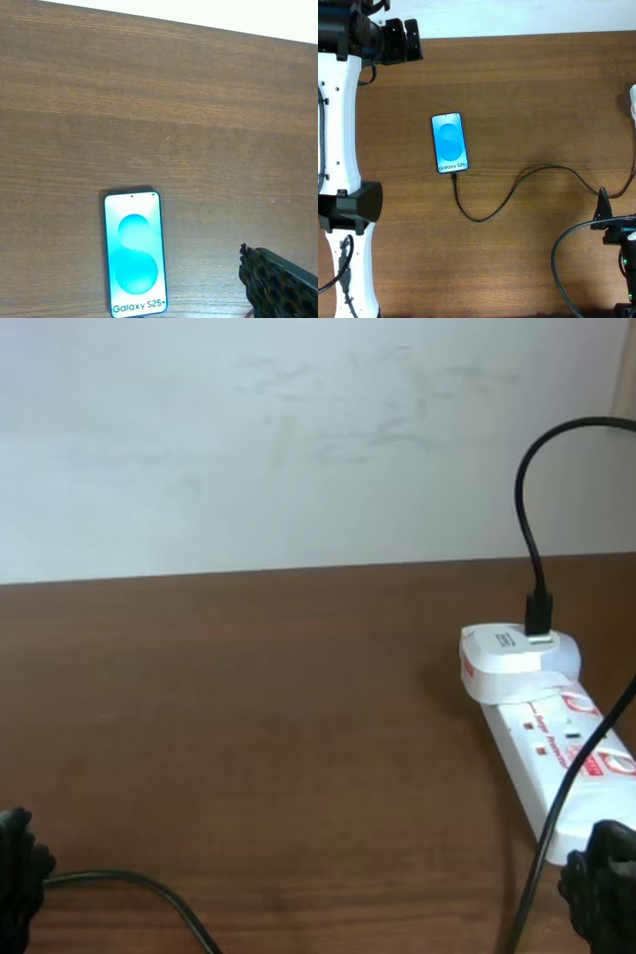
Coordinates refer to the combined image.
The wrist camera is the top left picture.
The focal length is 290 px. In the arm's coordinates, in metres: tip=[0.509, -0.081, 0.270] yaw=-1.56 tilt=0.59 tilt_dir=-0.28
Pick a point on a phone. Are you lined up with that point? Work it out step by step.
Phone: at (134, 254)
Where the gripper would land: (75, 208)
Error right in the picture ≈ 0.075 m
Error up in the picture ≈ -0.058 m
Picture right, in the arm's axes = (cos(yaw), sin(yaw)) = (cos(-1.56), sin(-1.56)) = (0.011, -1.000)
Picture up, in the arm's axes = (-sin(yaw), cos(yaw)) = (1.000, 0.011)
Move = error right × picture right + error up × picture up = 0.075 × (0.011, -1.000) + (-0.058) × (1.000, 0.011) = (-0.057, -0.076) m
Target = tip + move = (0.509, -0.081) + (-0.057, -0.076) = (0.452, -0.157) m
Distance to move = √((-0.057)² + (-0.076)²) = 0.095 m
Lined up (within 0.02 m)? 0.095 ≥ 0.02, so no
